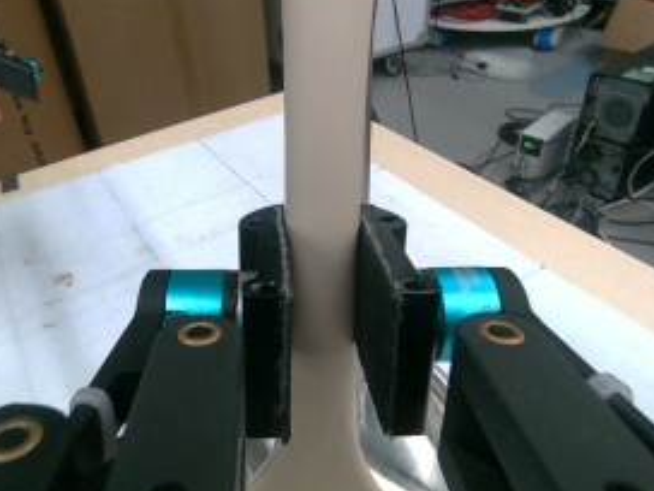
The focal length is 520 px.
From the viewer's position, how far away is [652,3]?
221.1cm

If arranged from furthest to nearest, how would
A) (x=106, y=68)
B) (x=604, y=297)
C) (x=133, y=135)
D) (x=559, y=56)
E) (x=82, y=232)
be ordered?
1. (x=559, y=56)
2. (x=133, y=135)
3. (x=106, y=68)
4. (x=82, y=232)
5. (x=604, y=297)

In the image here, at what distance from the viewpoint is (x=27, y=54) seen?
149.3 cm

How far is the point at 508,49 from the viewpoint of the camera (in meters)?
2.738

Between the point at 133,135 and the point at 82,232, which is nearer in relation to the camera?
the point at 82,232

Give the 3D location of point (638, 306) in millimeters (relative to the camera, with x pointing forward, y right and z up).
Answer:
(394, 215, -42)

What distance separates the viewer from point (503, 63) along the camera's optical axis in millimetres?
2569

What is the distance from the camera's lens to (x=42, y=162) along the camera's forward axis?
5.316 ft

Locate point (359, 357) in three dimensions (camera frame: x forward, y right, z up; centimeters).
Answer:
(9.6, 0.6, -2.0)

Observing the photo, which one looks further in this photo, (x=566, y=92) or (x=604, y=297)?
(x=566, y=92)

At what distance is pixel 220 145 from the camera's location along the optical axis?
62.3 cm

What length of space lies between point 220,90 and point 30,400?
1795 mm

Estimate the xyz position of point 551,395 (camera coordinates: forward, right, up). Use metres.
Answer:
(0.058, 0.023, -0.016)

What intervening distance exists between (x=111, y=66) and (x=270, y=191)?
1.409m

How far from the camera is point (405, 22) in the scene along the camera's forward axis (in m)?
2.586

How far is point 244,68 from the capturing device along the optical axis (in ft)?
6.556

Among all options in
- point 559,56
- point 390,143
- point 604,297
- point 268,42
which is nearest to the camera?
point 604,297

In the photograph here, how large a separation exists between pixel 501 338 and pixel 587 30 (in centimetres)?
334.8

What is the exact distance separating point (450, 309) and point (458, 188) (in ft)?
1.520

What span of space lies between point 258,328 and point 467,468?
3.2 centimetres

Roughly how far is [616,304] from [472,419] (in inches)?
14.88

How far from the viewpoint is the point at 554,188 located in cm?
169.8

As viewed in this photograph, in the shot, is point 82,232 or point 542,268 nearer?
point 542,268
